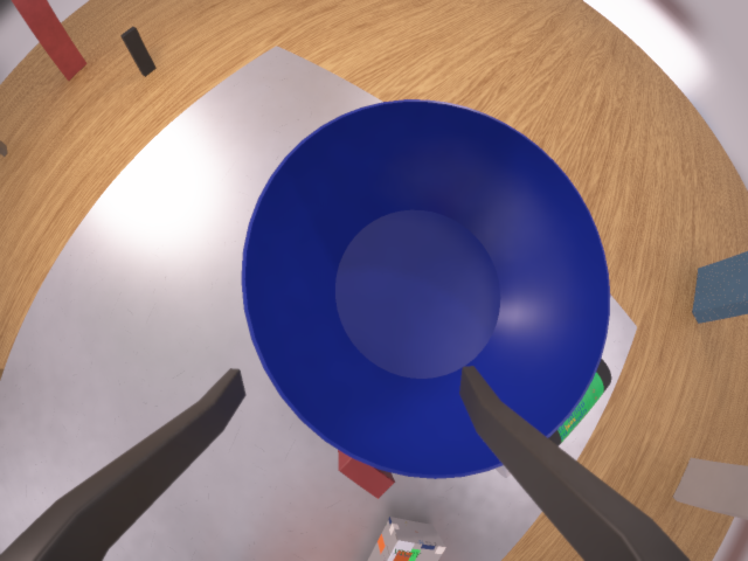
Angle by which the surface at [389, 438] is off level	65°
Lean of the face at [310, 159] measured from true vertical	17°
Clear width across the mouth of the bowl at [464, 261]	255 mm
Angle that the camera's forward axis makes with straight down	14°
